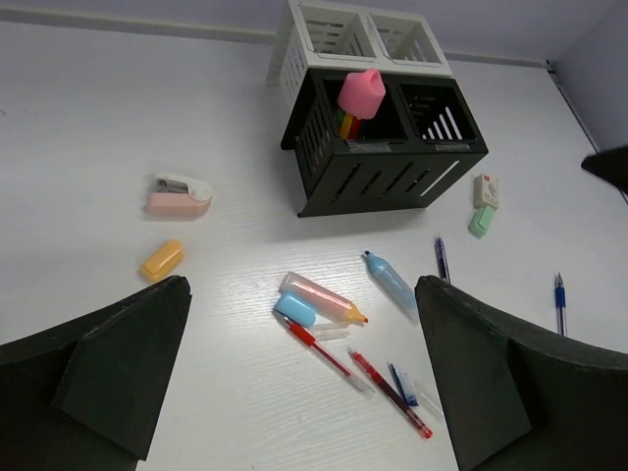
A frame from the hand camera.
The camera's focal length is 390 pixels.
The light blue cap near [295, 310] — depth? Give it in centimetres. 39.8 cm
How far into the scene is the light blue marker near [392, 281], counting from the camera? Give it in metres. 0.456 m
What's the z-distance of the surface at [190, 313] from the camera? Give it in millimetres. 378 mm
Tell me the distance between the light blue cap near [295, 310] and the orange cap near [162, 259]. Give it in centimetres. 14.2 cm
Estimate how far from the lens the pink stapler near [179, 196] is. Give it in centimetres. 40.1 cm
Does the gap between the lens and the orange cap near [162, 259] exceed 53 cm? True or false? false
